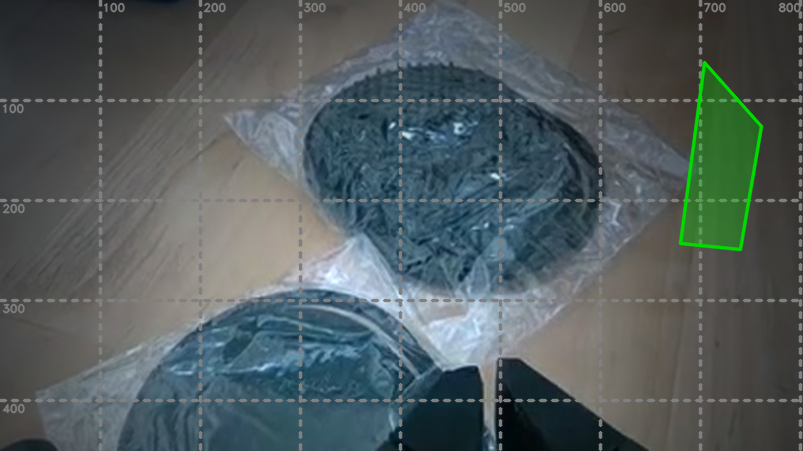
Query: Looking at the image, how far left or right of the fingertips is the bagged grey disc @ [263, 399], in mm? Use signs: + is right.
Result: -46
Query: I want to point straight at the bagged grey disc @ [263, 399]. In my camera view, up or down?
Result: down
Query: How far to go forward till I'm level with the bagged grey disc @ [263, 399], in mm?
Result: 25
